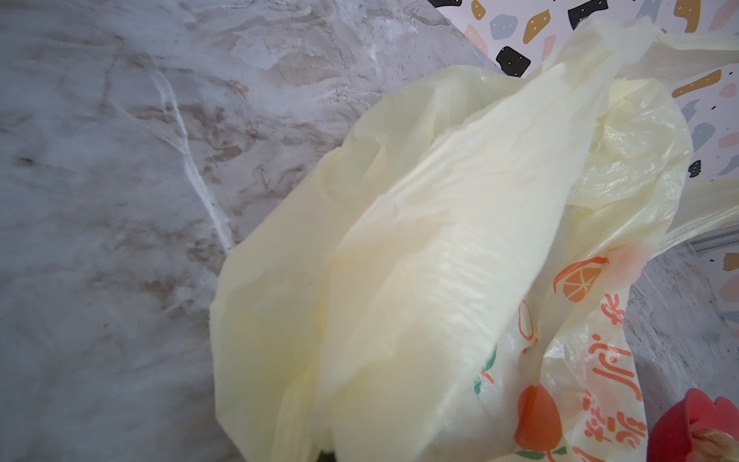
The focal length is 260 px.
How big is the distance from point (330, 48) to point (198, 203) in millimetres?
171

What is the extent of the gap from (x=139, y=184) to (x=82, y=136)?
0.030 meters

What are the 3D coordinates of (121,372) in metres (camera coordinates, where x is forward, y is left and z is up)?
(0.099, 0.093, -0.048)

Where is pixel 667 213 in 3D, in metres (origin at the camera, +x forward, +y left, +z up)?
(0.190, -0.221, 0.017)

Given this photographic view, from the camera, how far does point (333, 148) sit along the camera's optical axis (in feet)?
0.608

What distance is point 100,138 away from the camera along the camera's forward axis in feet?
0.397

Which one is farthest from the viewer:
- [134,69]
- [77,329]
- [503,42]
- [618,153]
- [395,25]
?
[503,42]

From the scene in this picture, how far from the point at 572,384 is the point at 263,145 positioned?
233mm

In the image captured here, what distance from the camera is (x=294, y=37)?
204 millimetres

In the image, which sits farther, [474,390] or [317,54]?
[317,54]

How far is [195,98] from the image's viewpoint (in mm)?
149

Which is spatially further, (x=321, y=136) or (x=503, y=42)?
(x=503, y=42)

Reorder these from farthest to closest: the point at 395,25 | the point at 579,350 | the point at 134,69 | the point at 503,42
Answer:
the point at 503,42 > the point at 395,25 > the point at 579,350 > the point at 134,69

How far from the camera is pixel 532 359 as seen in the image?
7.25 inches

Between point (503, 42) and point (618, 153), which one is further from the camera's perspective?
point (503, 42)

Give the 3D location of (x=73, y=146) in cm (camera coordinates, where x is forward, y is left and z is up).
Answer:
(11.5, 13.0, 3.8)

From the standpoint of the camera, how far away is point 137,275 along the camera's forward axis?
0.363 ft

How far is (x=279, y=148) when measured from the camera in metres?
0.164

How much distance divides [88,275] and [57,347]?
0.025m

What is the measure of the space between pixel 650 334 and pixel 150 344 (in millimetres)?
515

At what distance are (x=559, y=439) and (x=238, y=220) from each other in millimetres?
210

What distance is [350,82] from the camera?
0.218 m

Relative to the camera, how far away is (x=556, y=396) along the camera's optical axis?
0.158m
